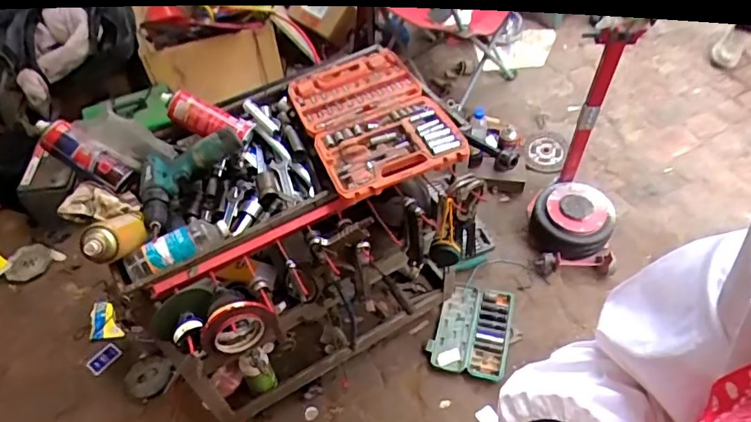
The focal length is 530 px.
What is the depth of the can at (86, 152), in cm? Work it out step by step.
Endpoints: (37, 122), (130, 187)
Actual span ≈ 20.4 cm
Span in pixels = sqrt((130 - 37)^2 + (187 - 122)^2) = 113 px
Depth = focal length * actual span / span in pixels = 530 * 20.4 / 113 = 95.7 cm
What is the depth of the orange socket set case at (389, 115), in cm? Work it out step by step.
Endpoints: (316, 153), (441, 106)
Actual span ≈ 25.7 cm
Span in pixels = sqrt((441 - 316)^2 + (153 - 106)^2) = 134 px
Depth = focal length * actual span / span in pixels = 530 * 25.7 / 134 = 101.6 cm
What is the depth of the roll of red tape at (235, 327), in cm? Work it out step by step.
Endpoints: (200, 343), (274, 313)
Actual span ≈ 13.0 cm
Span in pixels = sqrt((274 - 200)^2 + (343 - 313)^2) = 80 px
Depth = focal length * actual span / span in pixels = 530 * 13.0 / 80 = 86.1 cm
